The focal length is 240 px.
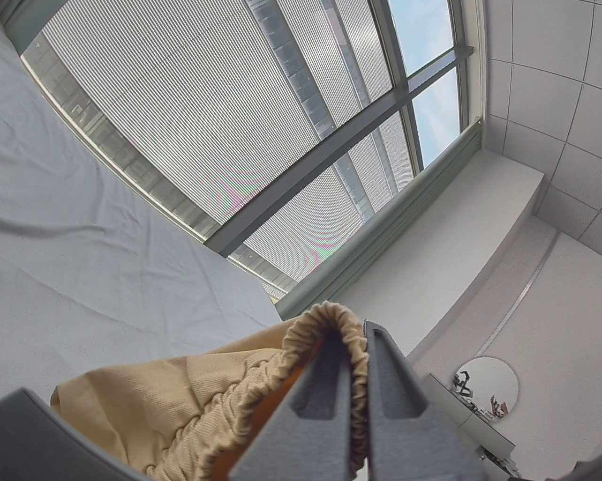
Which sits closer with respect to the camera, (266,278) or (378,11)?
(378,11)

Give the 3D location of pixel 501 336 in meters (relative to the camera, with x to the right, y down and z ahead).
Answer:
(1.932, 1.074, 1.879)

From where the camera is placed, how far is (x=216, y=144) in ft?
3.812

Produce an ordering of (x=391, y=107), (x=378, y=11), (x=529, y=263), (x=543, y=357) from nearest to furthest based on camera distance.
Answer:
1. (x=378, y=11)
2. (x=391, y=107)
3. (x=543, y=357)
4. (x=529, y=263)

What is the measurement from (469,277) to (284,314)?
150.4 cm

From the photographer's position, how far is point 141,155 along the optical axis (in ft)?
3.281

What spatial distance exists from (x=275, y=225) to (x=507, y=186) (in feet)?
7.365

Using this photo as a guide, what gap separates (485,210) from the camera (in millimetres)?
1858

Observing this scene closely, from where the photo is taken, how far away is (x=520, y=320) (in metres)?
1.830

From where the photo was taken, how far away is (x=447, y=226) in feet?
6.488

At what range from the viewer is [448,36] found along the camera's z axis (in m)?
1.351

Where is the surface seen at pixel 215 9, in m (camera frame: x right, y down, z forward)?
(-0.430, -0.960, 0.756)

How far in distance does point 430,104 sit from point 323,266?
5.402 feet

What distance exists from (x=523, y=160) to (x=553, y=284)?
4.644 ft

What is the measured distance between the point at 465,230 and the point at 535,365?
63.01 inches

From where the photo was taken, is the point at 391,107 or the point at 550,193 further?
the point at 550,193

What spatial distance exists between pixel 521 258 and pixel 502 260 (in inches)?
9.11

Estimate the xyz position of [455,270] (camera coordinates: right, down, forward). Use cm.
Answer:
(126.9, 28.7, 177.4)

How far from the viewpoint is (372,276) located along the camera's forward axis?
2.106 meters

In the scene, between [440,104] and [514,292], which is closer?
[440,104]

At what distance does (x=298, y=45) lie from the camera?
101.8 centimetres

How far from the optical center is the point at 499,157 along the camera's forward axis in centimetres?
200.3

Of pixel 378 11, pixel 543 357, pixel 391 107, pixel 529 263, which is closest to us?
pixel 378 11
